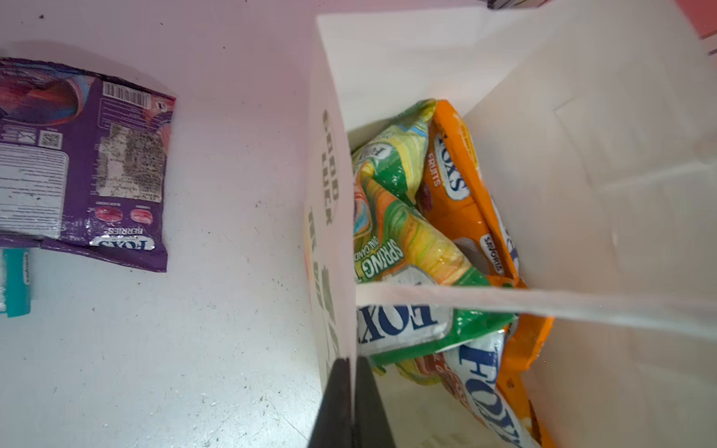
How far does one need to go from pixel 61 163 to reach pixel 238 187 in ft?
0.452

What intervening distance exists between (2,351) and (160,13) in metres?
0.309

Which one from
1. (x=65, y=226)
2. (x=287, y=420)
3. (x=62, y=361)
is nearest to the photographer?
(x=65, y=226)

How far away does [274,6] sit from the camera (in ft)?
1.179

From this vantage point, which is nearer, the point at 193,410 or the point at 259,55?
the point at 193,410

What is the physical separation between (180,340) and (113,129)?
0.602ft

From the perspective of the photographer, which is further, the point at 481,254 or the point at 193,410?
the point at 193,410

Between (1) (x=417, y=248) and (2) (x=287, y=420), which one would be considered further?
(2) (x=287, y=420)

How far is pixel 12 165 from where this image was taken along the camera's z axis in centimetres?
19.9

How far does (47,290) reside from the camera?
0.238 m

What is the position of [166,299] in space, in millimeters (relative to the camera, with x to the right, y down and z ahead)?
(-177, 65, 278)

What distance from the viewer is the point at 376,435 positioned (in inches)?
2.69

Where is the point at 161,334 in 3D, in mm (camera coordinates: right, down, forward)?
(-179, 93, 274)

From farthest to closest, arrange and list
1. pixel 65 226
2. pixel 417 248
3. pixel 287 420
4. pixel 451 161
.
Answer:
pixel 287 420 > pixel 65 226 > pixel 451 161 > pixel 417 248

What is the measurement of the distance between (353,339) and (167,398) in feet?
0.906

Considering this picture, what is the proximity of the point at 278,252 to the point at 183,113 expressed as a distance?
164 mm

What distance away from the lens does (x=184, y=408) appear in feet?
0.917

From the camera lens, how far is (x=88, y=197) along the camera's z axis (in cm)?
22.5

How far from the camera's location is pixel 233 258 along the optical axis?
30.8 centimetres

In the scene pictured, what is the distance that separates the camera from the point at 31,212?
0.670 feet

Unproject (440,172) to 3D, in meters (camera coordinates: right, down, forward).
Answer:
(0.049, -0.029, 0.185)

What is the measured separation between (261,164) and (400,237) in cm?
22.3

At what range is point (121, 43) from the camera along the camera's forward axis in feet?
0.905
